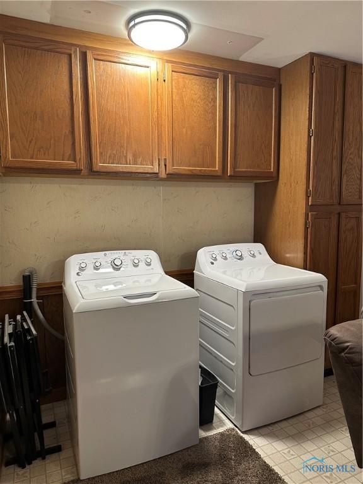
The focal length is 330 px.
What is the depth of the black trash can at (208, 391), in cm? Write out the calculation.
Endpoints: (202, 366), (201, 426)
Actual size ≈ 38.3 cm
Size in pixels = √((202 − 201)² + (426 − 366)²) = 60 px
Depth = focal length × actual size ÷ size in pixels = 330 × 38.3 ÷ 60 = 210.6 cm
